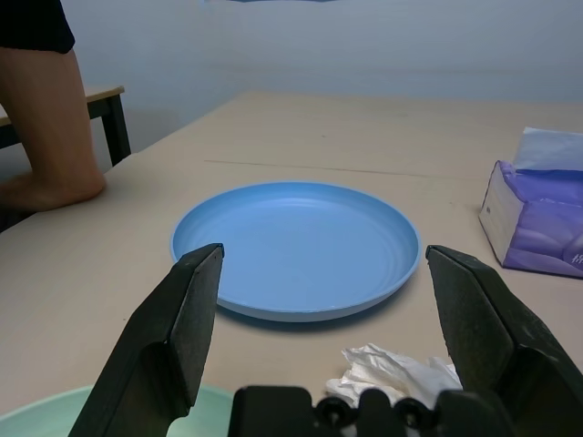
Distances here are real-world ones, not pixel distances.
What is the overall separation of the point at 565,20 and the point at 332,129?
976 mm

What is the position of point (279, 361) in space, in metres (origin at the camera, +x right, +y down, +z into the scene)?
(-0.007, 0.080, 0.198)

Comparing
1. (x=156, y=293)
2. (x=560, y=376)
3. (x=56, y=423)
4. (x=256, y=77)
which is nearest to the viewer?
(x=560, y=376)

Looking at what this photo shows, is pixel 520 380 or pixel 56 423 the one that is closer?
pixel 520 380

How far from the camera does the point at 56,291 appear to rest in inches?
9.90

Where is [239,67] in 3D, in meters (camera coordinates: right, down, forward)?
(-0.209, -0.591, 1.396)

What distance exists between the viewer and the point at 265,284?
25.1 cm

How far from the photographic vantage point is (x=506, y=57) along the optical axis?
1.167m

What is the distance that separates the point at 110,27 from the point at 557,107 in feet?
5.171

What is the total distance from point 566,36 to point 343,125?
94.0 cm

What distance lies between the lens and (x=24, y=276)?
0.268 metres

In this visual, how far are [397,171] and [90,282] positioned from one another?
14.66 inches

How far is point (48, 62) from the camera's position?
301 mm

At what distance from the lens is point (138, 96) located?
1551mm

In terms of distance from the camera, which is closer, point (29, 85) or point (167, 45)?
point (29, 85)

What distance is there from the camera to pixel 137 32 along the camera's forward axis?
1.416 m

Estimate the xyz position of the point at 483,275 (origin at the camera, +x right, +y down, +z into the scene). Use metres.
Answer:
(0.050, 0.015, 0.093)

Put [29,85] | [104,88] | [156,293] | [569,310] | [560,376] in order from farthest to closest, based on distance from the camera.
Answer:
[104,88] > [29,85] > [569,310] > [156,293] > [560,376]

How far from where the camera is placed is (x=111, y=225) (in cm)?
34.1

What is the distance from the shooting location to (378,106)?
89.0 centimetres

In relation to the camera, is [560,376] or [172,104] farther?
[172,104]

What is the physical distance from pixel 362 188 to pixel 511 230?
0.177m

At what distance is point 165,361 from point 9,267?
0.928 feet
